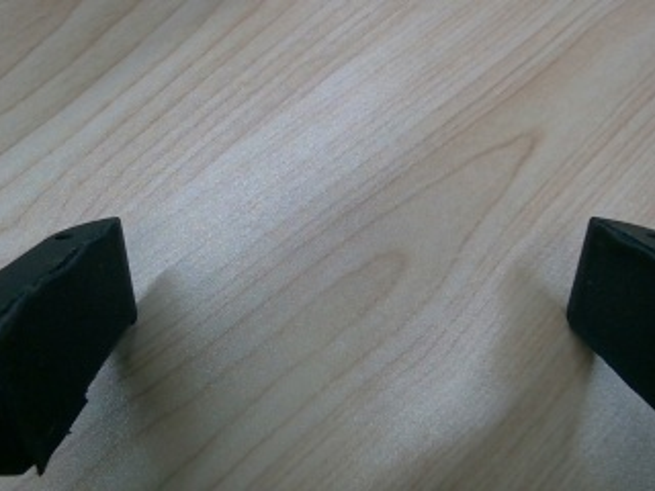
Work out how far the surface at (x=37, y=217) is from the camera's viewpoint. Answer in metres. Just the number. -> 0.104
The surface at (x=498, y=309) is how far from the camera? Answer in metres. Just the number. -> 0.098
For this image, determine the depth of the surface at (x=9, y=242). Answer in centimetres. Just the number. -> 10.1
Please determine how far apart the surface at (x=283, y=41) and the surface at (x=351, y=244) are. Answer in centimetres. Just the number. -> 6.5
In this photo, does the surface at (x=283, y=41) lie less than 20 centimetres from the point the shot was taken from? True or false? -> True.
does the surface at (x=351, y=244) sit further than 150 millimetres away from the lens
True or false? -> False.
